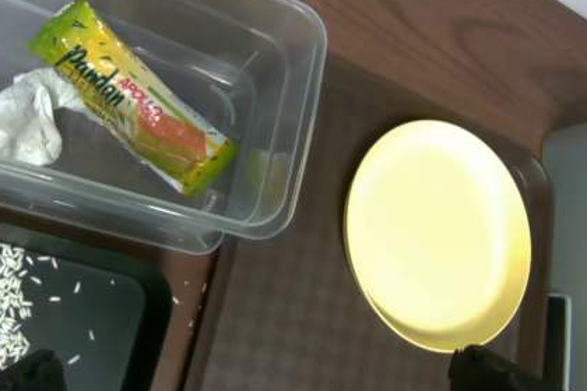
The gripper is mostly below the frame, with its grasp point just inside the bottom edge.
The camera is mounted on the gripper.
### Current distance from fingertips to the white tissue, in centimeters?
21.6 cm

### Along the approach direction, how far must the gripper still advance to reach the snack wrapper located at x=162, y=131, in centimeters?
21.8 cm

### How big is the gap between the gripper tips and the black tray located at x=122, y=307, in centimeters?
21.2 cm

### Are the gripper and the snack wrapper aligned to within 2.5 cm? Return a boolean.
false

